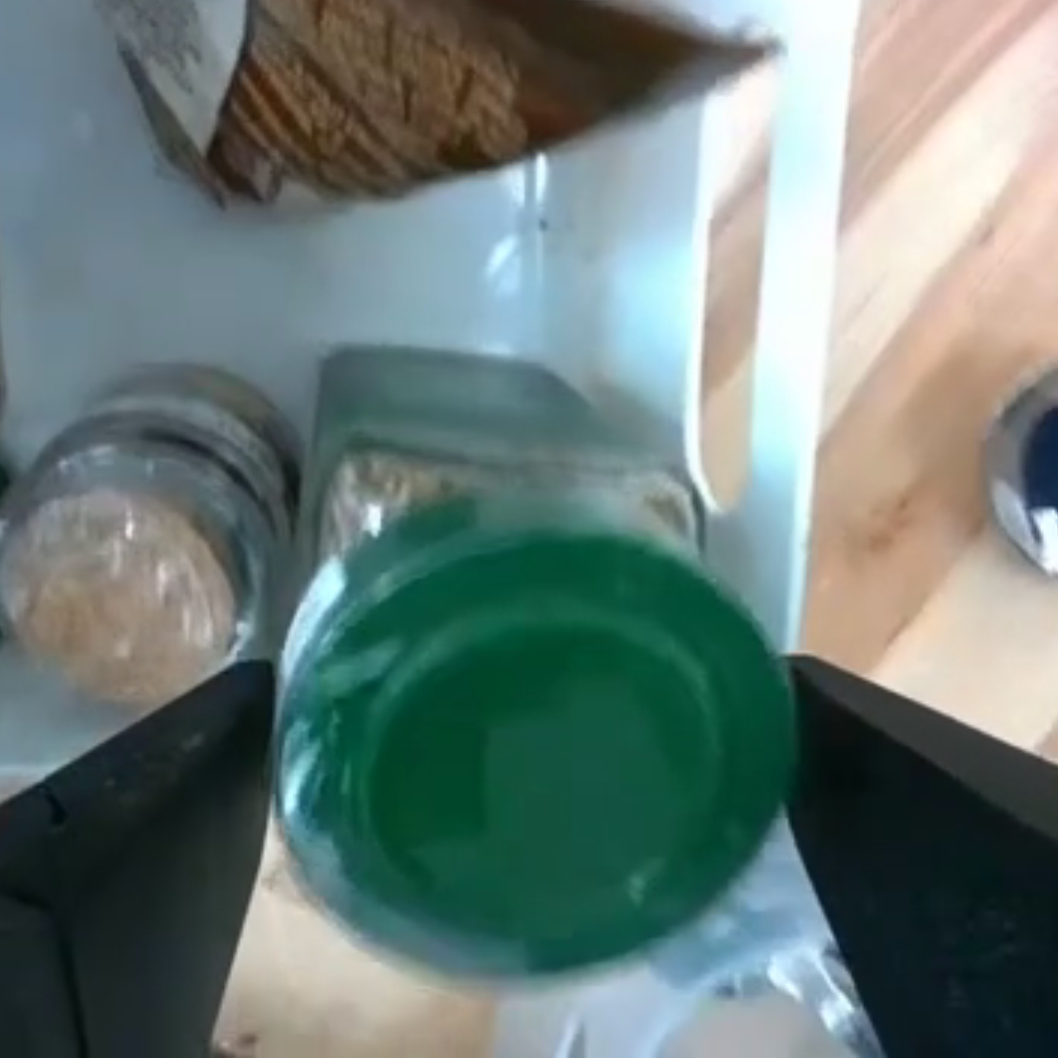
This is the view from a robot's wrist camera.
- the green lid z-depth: 83 millimetres
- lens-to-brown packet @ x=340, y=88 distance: 91 millimetres
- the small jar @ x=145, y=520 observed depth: 123 millimetres
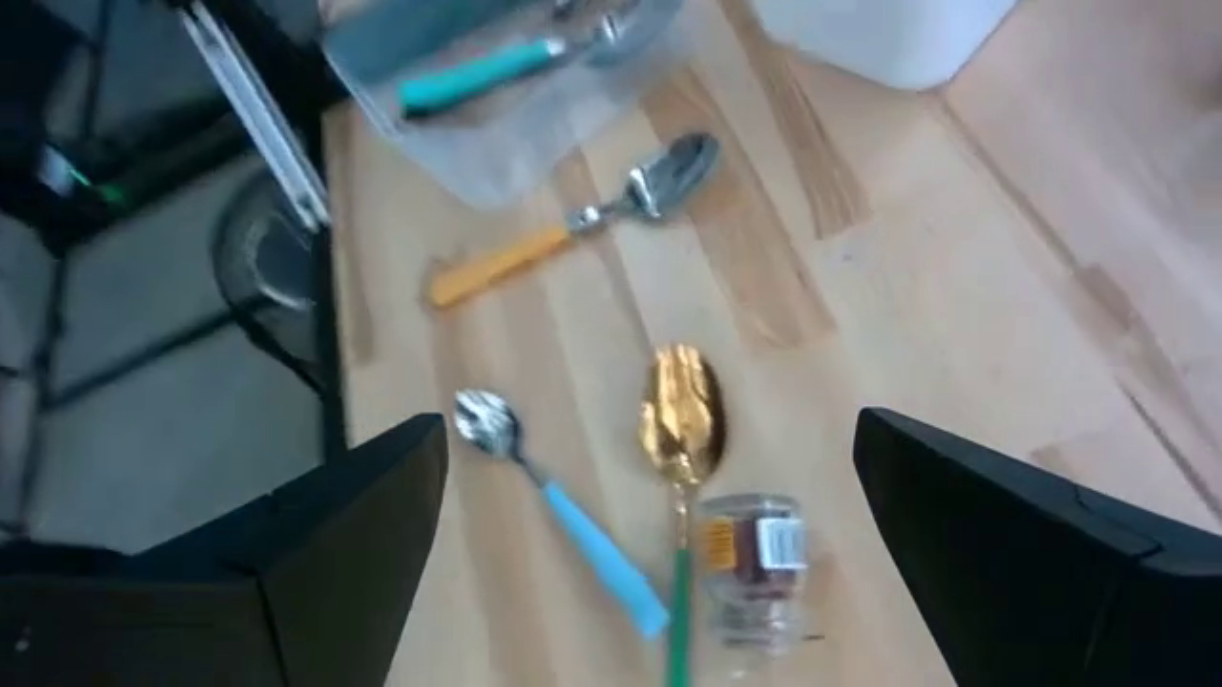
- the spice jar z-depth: 237 millimetres
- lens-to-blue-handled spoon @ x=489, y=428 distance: 322 millimetres
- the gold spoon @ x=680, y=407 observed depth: 279 millimetres
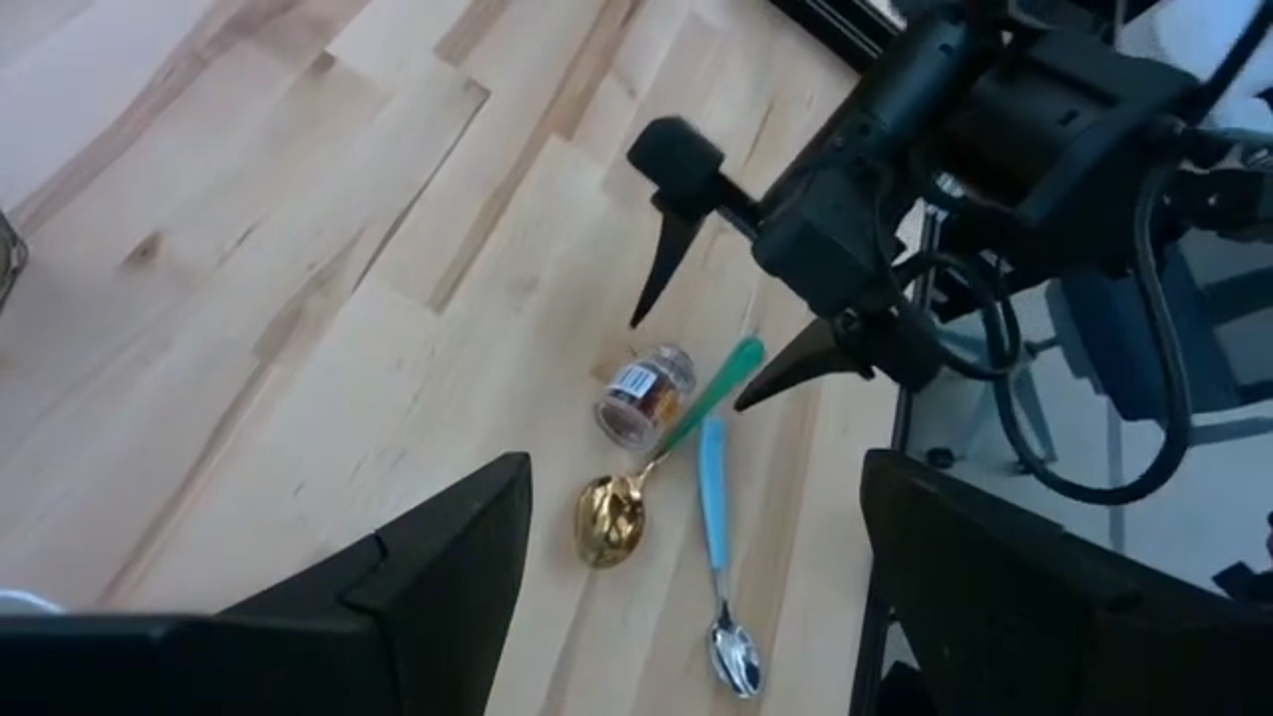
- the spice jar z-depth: 347 millimetres
